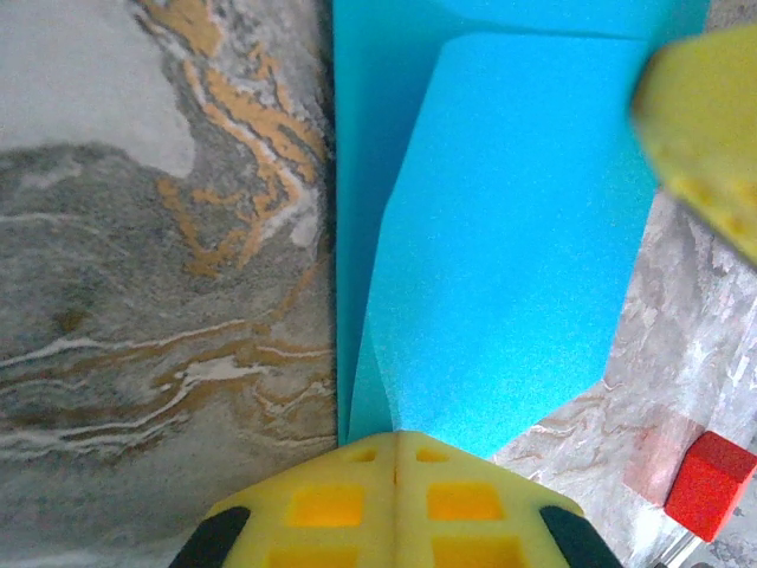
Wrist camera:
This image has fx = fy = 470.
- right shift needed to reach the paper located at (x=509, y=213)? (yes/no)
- Yes
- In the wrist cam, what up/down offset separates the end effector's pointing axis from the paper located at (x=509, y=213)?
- Up 46 millimetres
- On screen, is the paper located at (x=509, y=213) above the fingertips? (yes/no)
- Yes
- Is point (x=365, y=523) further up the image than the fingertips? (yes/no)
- No
